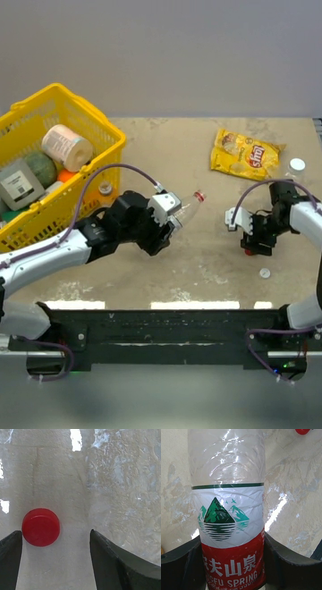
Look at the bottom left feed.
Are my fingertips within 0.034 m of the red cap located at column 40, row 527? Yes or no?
yes

